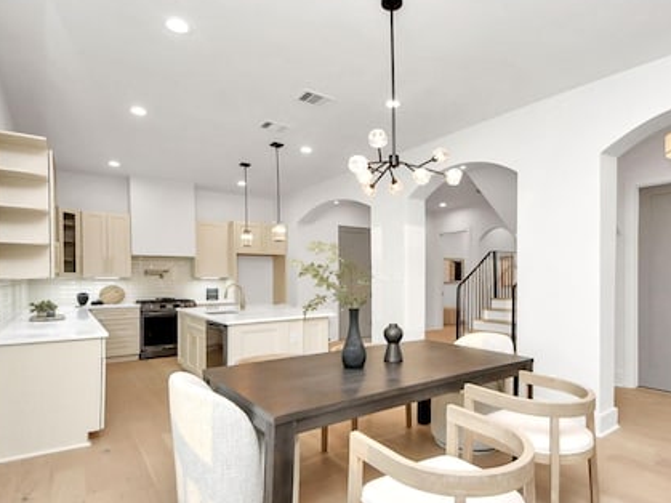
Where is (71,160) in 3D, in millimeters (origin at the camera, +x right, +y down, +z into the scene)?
(-3535, -1207, 6064)

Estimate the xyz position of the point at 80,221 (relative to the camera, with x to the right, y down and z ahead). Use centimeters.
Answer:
(-364, -41, 643)

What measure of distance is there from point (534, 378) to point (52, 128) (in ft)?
17.0

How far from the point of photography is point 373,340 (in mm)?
5802

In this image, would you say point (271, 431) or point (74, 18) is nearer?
point (271, 431)

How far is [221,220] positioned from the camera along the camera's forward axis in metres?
7.85

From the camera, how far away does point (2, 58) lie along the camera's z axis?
10.7 feet

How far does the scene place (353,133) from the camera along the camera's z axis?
465 cm

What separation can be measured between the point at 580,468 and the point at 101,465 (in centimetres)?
320

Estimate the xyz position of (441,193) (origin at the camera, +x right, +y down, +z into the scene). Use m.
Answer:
(2.03, -1.09, 7.86)

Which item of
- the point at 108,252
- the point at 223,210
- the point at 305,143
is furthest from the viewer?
the point at 223,210

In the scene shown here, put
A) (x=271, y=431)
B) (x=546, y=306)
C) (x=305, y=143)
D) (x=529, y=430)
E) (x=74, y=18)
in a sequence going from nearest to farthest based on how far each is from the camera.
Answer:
(x=271, y=431), (x=529, y=430), (x=74, y=18), (x=546, y=306), (x=305, y=143)

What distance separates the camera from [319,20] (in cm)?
261

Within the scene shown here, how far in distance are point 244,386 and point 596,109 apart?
3283mm

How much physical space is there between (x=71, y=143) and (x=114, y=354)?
2973 millimetres

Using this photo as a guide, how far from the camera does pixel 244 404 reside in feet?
6.38

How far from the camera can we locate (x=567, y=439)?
207cm

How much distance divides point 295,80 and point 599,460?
3.57m

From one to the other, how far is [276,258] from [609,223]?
5.99m

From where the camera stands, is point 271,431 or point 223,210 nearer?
point 271,431

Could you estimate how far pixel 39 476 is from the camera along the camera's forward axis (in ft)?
9.13

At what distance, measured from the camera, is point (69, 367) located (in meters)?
3.28

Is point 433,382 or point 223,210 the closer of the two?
point 433,382
